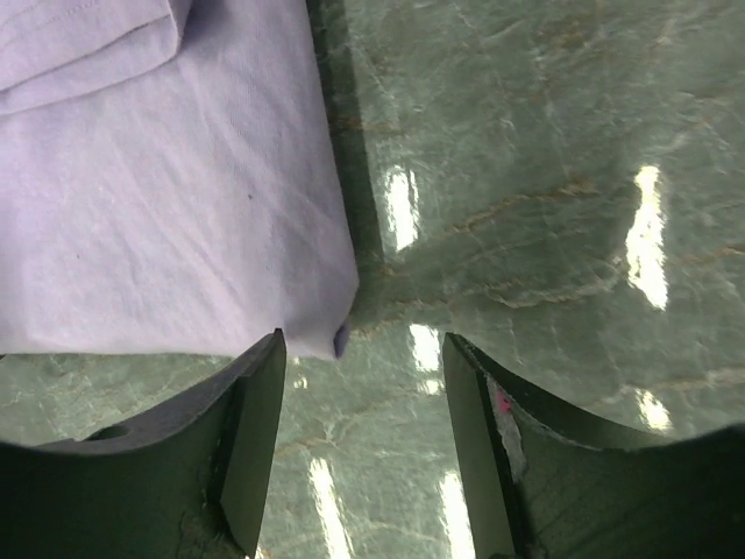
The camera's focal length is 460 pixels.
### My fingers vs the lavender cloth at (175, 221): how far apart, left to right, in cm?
left by 6.9

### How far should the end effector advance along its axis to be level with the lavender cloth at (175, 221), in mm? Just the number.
43

